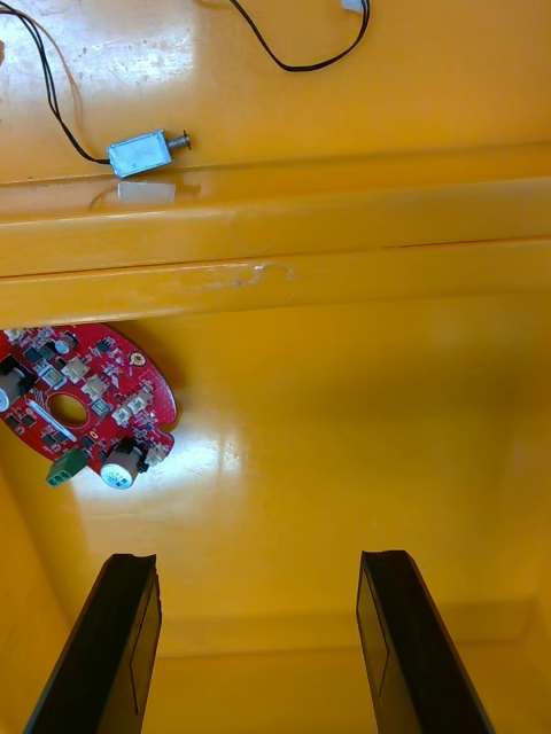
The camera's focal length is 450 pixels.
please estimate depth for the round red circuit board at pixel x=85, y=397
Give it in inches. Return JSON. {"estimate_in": 8.0}
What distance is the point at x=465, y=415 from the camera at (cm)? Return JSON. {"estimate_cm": 21.9}
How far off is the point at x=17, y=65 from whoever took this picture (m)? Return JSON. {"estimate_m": 0.156}
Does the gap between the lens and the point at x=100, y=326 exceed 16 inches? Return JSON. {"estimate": false}
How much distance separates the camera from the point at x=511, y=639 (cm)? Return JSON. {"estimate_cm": 29.5}
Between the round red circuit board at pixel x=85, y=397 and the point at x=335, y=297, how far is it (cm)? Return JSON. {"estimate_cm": 13.2}
